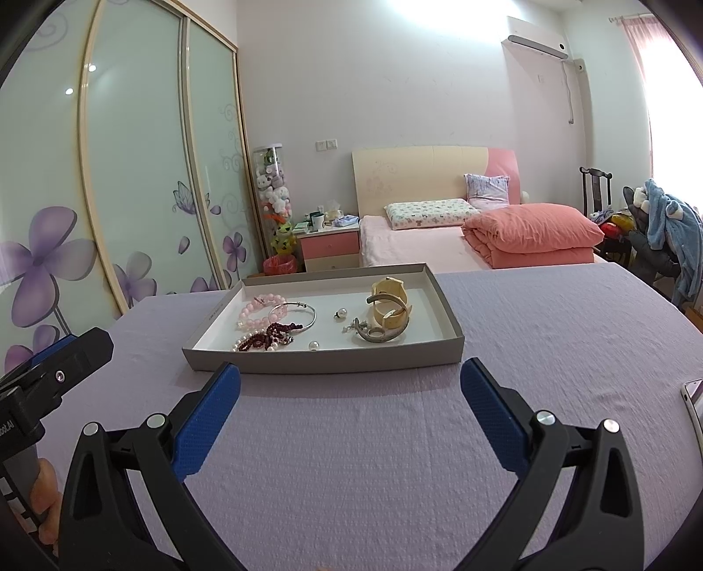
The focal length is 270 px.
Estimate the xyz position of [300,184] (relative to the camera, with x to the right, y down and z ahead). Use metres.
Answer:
(-0.426, -0.854, 2.150)

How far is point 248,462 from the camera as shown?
0.594ft

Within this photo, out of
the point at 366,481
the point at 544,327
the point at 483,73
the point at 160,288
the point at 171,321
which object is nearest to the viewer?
the point at 366,481

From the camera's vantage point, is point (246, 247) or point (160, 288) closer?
point (160, 288)

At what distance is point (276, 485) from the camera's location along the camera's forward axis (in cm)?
16.2

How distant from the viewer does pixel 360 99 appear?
184.4 centimetres

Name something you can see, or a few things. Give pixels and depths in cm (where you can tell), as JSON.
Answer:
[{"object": "dark red bead string", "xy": [273, 335]}, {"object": "purple cloth", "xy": [549, 334], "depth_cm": 27.3}, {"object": "bed", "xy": [421, 249], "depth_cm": 144.6}, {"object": "pink bead bracelet", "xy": [254, 308]}, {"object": "shallow grey tray", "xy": [325, 363], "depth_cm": 26.6}, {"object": "silver bangle", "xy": [295, 315]}]

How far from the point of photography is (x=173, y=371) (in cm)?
29.3

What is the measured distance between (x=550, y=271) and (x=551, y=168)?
8.157 ft

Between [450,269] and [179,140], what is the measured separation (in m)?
1.598

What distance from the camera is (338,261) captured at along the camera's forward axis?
205.6cm

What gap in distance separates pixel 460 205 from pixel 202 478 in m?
2.107

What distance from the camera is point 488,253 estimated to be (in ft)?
3.996

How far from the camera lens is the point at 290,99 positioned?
1.839 meters

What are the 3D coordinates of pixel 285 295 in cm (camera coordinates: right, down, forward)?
(-11.0, 1.7, 44.7)

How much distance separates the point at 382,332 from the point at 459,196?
211.2 centimetres

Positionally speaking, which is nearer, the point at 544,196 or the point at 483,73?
the point at 483,73

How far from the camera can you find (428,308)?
36.7 centimetres
